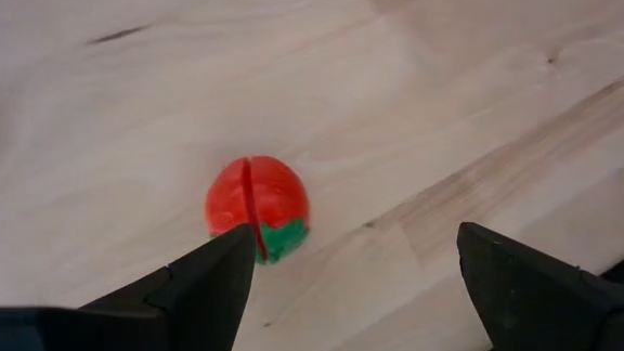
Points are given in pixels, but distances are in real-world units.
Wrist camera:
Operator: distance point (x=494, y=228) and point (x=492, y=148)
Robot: 4.4 cm
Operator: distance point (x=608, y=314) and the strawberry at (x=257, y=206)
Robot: 10.5 cm
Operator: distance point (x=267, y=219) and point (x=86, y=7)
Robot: 13.6 cm
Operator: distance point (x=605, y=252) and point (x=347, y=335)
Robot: 16.3 cm
